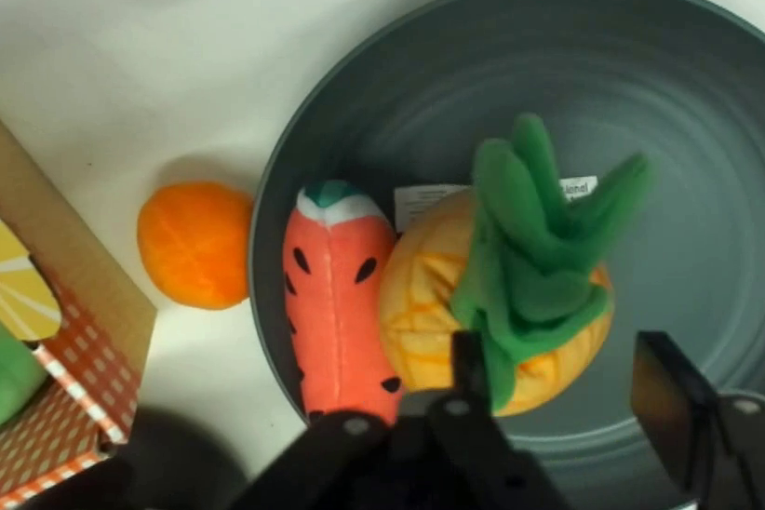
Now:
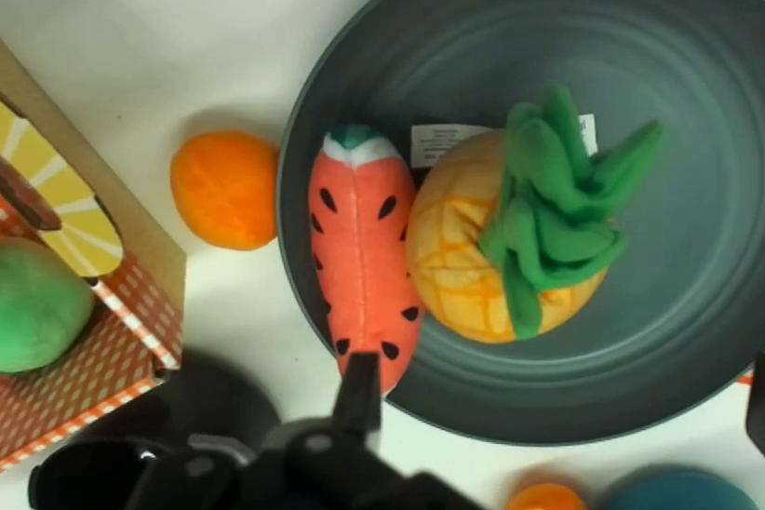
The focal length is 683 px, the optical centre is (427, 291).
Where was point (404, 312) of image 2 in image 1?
[383, 383]
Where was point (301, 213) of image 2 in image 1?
[276, 273]
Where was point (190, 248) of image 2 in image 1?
[159, 304]
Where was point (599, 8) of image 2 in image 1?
[603, 63]
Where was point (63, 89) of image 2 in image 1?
[32, 133]
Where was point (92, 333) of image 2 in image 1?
[48, 392]
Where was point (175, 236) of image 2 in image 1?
[144, 290]
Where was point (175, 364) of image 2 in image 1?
[122, 438]
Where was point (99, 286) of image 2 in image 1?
[40, 350]
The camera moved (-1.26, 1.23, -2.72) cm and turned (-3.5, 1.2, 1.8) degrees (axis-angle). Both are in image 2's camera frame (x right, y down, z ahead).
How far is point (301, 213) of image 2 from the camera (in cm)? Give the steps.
Same point in image 1: (276, 273)
Lens distortion: small
With the camera's turn undone = (276, 273) rotated by (3.5, -1.2, -1.8) degrees = (259, 236)
Disparity in x = 259 − 301 = -42 px
Pixels from centre = 259 − 427 = -168 px
Depth = (focal length × move right − pixels from centre × move ahead) ÷ disparity = (683 × (-1.26) − (-168) × (-2.72)) ÷ (-42) = (-860.58 − 456.96) ÷ (-42) = -1317.54 ÷ (-42) = 31.4 cm
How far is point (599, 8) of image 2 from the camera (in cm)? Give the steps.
Same point in image 1: (603, 63)
Lens distortion: small
With the camera's turn undone = (603, 63) rotated by (3.5, -1.2, -1.8) degrees = (584, 12)
Disparity in x = 584 − 599 = -15 px
Pixels from centre = 584 − 427 = 157 px
Depth = (focal length × move right − pixels from centre × move ahead) ÷ disparity = (683 × (-1.26) − 157 × (-2.72)) ÷ (-15) = (-860.58 − (-427.04)) ÷ (-15) = -433.54 ÷ (-15) = 28.9 cm
